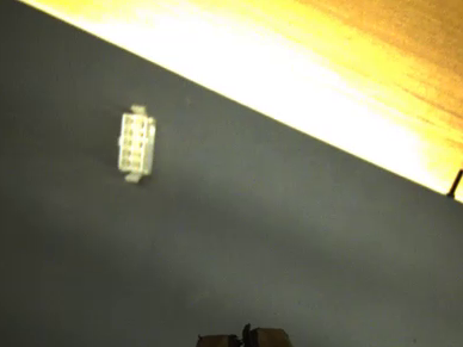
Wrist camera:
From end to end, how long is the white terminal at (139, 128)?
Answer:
I'd say 1.1 inches.
